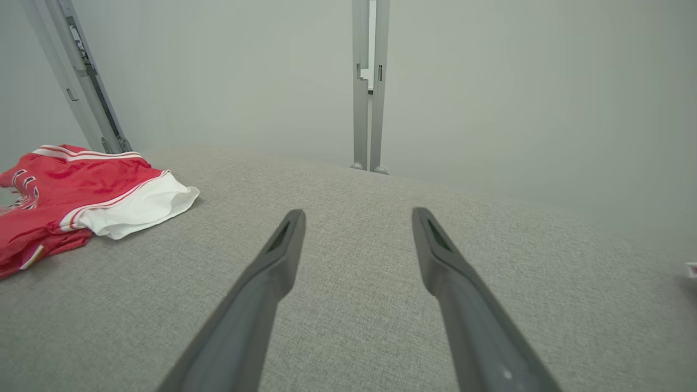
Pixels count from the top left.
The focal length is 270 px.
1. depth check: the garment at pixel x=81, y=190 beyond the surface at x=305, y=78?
no
